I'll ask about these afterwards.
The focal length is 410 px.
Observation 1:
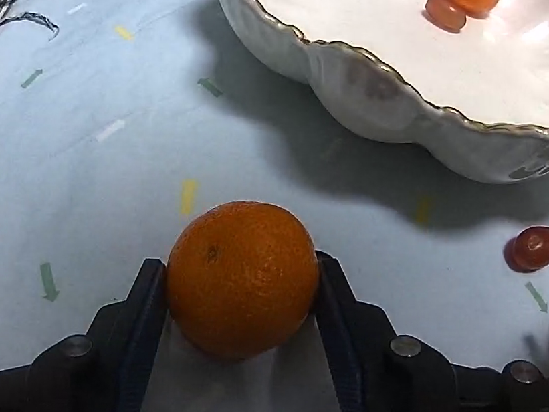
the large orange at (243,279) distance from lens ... 10 centimeters
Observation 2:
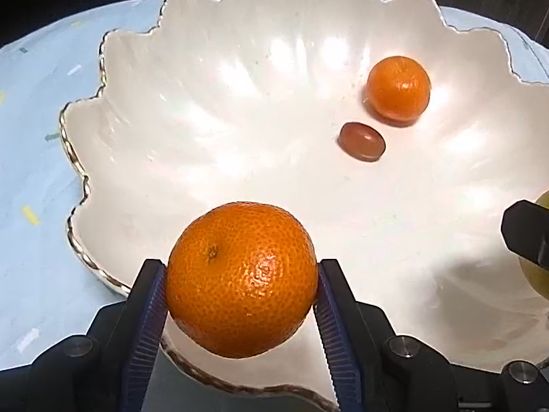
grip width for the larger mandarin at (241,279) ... 4 centimeters
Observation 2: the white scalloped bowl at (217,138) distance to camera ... 25 centimeters
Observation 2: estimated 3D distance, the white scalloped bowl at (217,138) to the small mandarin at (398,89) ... 12 centimeters
